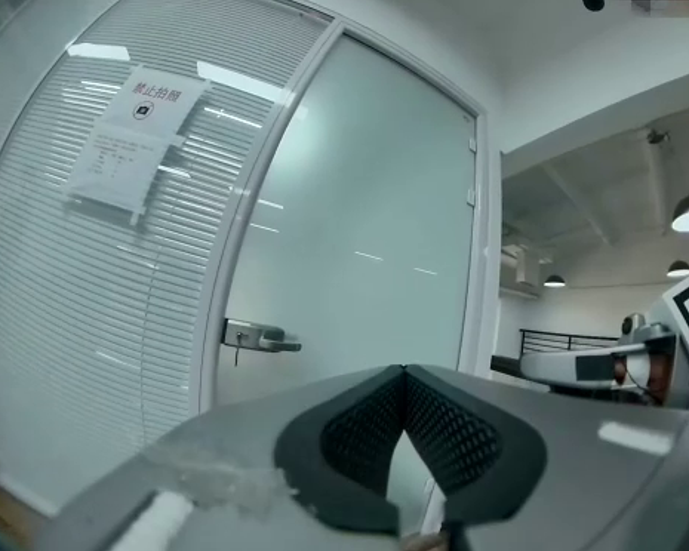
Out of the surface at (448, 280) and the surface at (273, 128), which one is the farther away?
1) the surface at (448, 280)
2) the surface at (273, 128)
1)
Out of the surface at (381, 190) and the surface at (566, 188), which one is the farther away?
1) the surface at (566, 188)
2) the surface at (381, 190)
1)
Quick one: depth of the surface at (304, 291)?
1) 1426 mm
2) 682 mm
2)
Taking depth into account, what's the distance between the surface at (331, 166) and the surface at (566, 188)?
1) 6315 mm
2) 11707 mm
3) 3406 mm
3)
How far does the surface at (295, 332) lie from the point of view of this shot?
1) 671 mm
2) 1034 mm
1)
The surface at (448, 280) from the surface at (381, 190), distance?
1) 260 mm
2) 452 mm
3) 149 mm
2)
